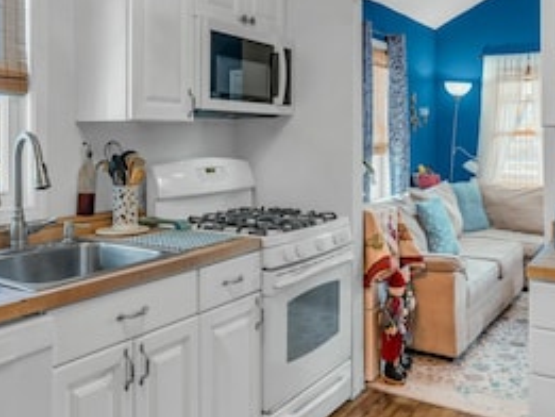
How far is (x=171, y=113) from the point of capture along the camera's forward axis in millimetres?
2673

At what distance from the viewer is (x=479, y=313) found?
426 cm

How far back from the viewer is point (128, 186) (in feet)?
8.65

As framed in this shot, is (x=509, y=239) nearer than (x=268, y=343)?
No

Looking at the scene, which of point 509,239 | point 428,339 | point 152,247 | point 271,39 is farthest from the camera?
point 509,239

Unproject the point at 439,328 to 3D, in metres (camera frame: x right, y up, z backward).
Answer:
(0.95, -0.70, -3.93)

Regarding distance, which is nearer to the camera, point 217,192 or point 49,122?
point 49,122

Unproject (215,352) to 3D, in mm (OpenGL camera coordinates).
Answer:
(-232, -516, -2392)

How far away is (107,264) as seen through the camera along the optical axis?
2411 millimetres

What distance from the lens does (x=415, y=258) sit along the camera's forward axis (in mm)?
3819

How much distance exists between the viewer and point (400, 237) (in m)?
3.87

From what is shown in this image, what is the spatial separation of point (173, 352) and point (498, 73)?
5.03m

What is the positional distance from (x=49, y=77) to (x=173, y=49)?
521mm

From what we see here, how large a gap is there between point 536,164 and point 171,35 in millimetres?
4429

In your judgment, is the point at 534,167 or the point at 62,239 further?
the point at 534,167

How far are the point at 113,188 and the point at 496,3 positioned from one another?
4.89 metres

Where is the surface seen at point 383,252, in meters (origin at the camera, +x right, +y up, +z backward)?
(0.56, -0.22, -3.47)

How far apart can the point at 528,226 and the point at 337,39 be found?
135 inches

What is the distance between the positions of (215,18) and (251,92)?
0.42 m

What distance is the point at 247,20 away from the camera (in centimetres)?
306

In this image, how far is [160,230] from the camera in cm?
274

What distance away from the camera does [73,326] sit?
1.81 meters

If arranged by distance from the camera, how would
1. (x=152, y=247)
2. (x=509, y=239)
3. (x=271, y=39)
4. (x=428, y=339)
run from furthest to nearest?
(x=509, y=239) → (x=428, y=339) → (x=271, y=39) → (x=152, y=247)
